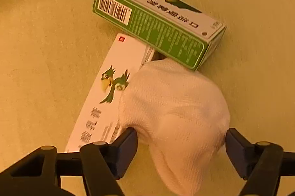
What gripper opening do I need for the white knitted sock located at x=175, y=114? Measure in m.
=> 0.073m.
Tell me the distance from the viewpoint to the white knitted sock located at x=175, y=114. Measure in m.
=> 0.149m.
